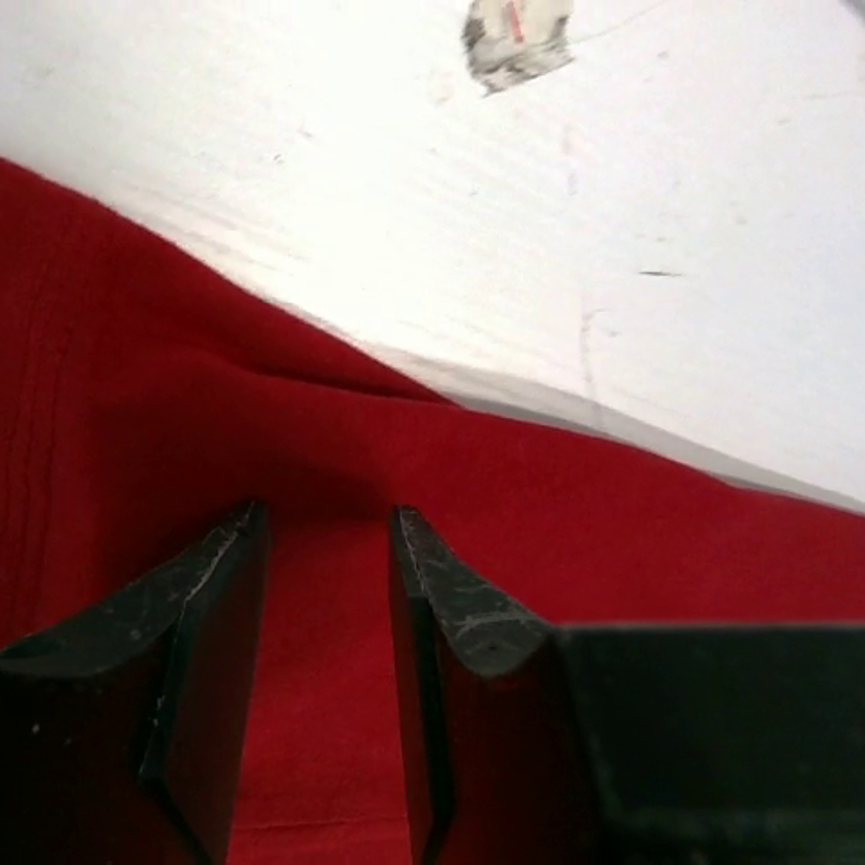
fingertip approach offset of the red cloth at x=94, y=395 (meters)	0.008
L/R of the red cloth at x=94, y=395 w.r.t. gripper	left
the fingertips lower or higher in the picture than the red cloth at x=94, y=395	lower
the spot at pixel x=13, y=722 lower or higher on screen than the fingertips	lower
